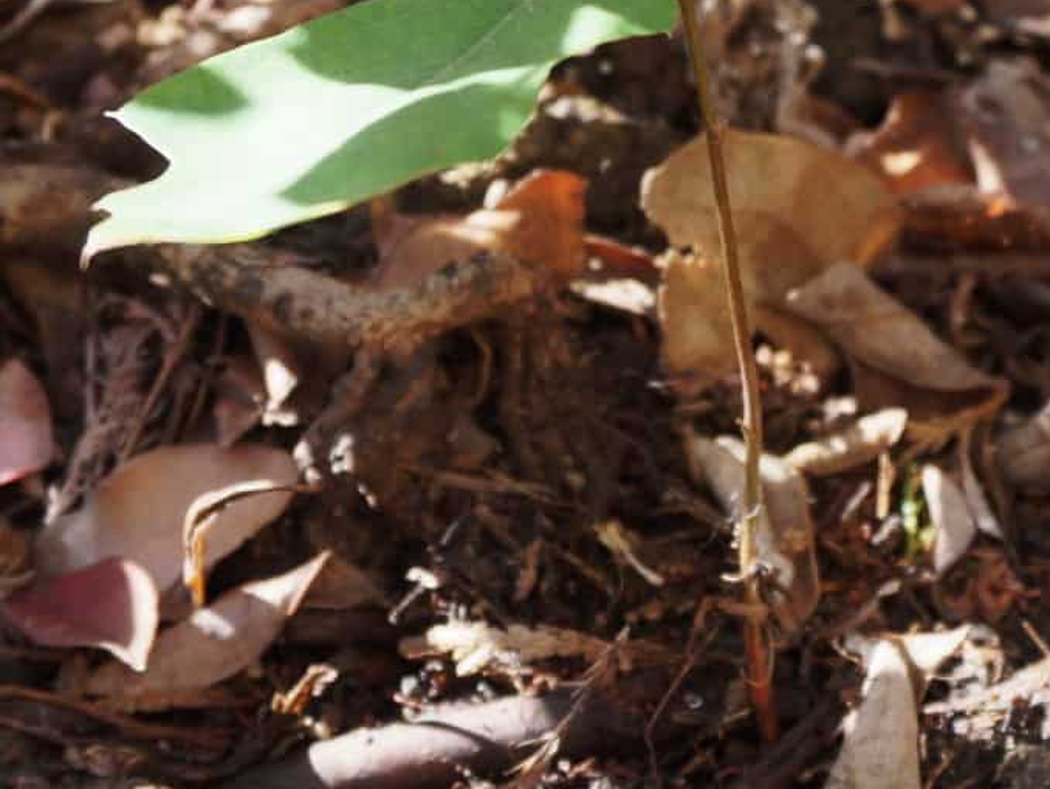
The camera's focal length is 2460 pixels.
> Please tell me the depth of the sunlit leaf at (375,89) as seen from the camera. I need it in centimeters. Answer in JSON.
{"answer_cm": 27.0}
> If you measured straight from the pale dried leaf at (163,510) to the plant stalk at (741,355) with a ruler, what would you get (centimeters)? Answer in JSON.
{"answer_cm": 10.4}
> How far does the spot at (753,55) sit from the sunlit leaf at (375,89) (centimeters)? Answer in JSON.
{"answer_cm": 17.4}
